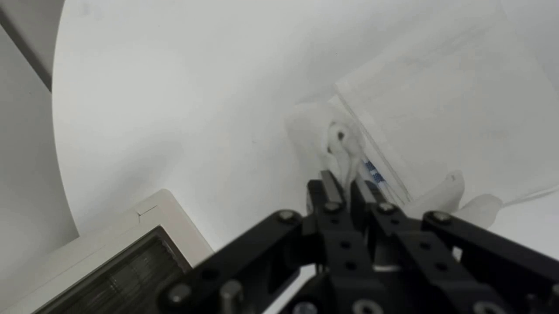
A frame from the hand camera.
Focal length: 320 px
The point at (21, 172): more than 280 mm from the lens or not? Yep.
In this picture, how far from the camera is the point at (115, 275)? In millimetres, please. Its depth is about 348 mm.
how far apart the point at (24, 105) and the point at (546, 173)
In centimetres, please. roughly 86.6 cm
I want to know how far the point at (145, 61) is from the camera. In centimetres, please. That's 41.1 cm.
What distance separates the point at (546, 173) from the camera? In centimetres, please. Estimated at 25.8 cm.
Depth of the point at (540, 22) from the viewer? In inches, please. About 9.6 in.
